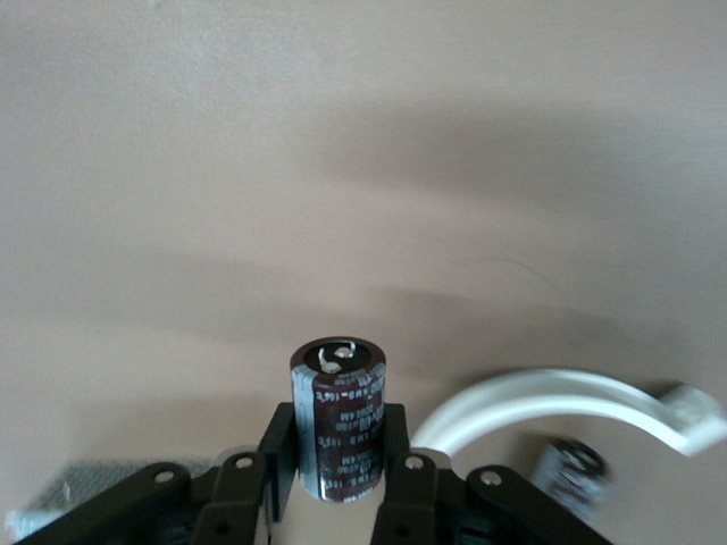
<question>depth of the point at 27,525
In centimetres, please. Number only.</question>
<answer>24.5</answer>
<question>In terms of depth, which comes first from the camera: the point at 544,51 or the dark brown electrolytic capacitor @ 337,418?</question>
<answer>dark brown electrolytic capacitor @ 337,418</answer>
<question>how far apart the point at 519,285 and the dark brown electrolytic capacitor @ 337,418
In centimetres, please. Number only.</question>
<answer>12.4</answer>
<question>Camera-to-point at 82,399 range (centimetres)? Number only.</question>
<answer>26.0</answer>
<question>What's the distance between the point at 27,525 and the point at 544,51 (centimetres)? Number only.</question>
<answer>35.6</answer>
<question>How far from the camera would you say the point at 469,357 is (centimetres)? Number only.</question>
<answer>23.0</answer>
